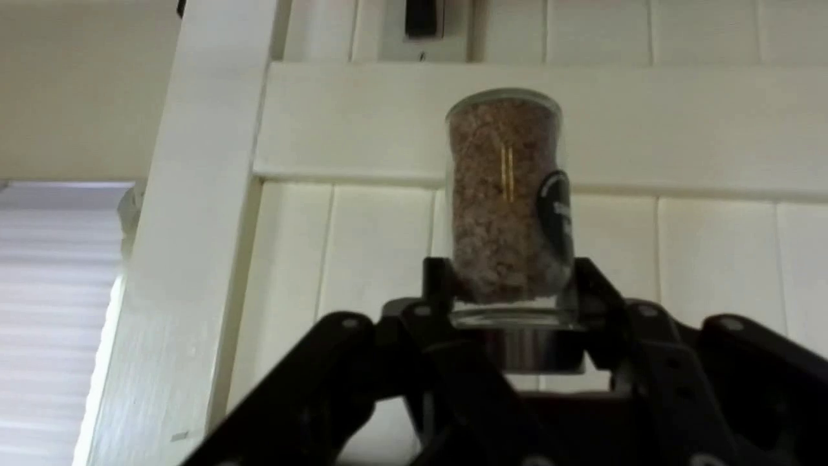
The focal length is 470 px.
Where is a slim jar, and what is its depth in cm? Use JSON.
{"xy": [507, 182], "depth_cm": 15.2}
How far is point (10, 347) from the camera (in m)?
0.488
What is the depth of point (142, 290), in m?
0.376
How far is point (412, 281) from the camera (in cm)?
36.9
